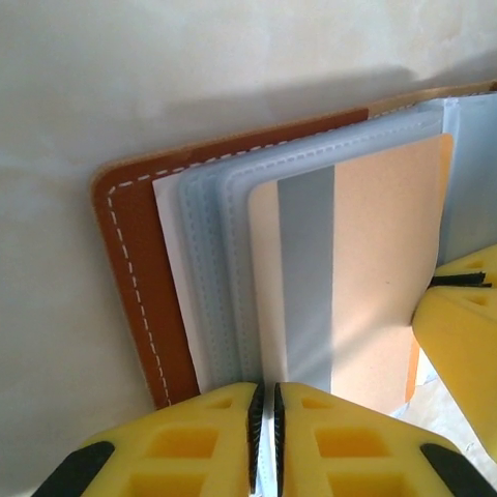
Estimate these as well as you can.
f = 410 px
Aligning the TCP with the open card holder @ (141, 280) requires a shift to the left.
To line the gripper up with the tan credit card @ (384, 269), it needs to move 0.03 m right.
For the arm to point straight at the open card holder @ (141, 280), its up/down shift in the gripper's own frame is 0.04 m up.
In my own camera frame, to point at the tan credit card @ (384, 269) I have to go up.
